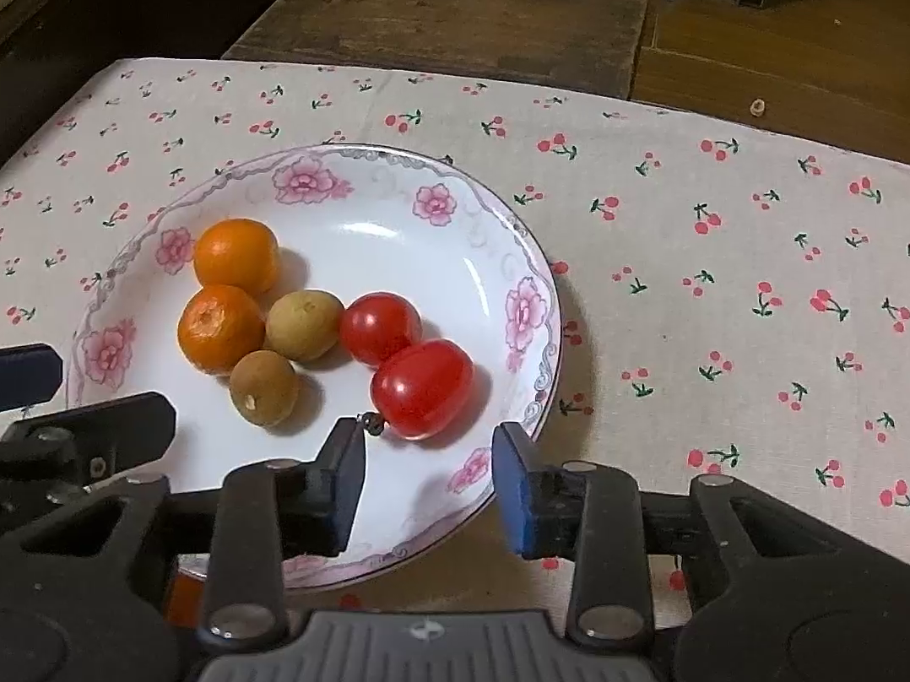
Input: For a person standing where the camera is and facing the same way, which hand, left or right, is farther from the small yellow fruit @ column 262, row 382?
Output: Right.
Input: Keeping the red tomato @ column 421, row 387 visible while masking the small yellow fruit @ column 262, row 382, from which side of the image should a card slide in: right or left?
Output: Left.
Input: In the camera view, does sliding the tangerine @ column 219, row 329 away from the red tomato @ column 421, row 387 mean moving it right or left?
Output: Left.
